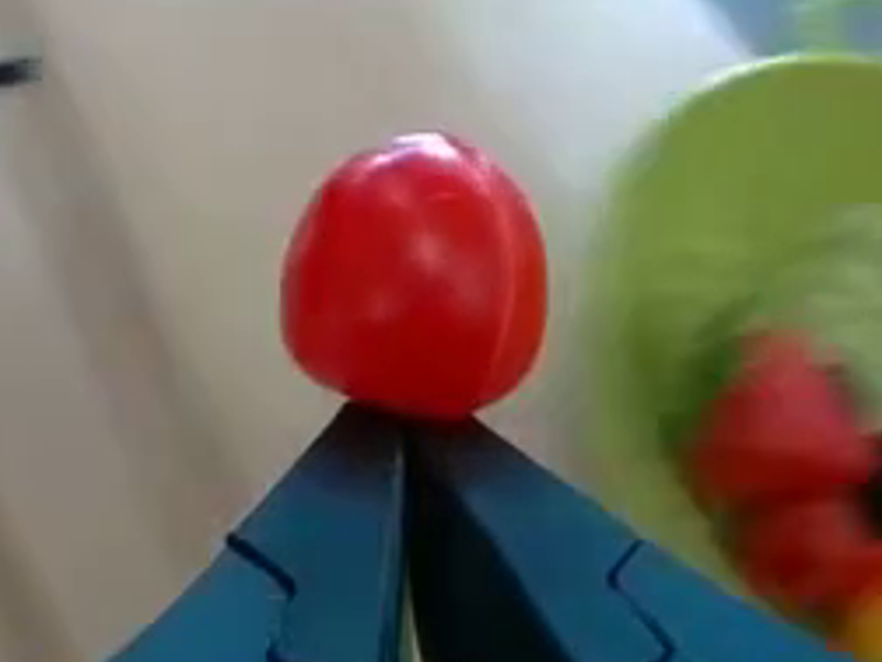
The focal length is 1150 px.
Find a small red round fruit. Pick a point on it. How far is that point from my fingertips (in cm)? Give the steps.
Where the fingertips would meet: at (423, 469), depth ≈ 10.9 cm
Small red round fruit: at (414, 274), depth ≈ 10.0 cm
Forward = object depth - fingertip depth = 10.0 - 10.9 = -0.9 cm
Right of the fingertips ≈ -0.2 cm
Down from the fingertips ≈ -1.8 cm
Distance = √(forward² + right² + down²) = √((-0.9)² + (-0.2)² + (-1.8)²) = 2.0 cm
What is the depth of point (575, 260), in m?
0.275
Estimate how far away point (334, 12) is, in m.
0.309
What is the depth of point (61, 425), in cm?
38.2
